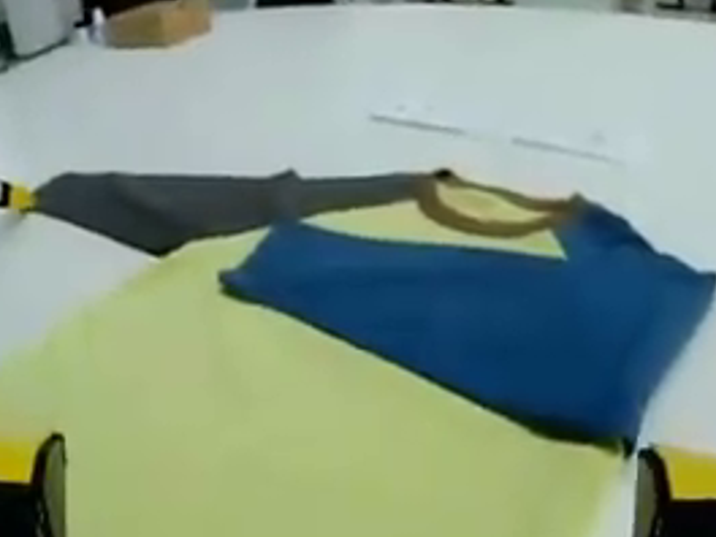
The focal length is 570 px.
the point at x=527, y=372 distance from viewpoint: 28cm
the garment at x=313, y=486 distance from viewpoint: 25cm
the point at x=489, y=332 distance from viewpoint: 31cm
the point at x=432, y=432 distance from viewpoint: 27cm
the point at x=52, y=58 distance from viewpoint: 149cm
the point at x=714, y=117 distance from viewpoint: 50cm
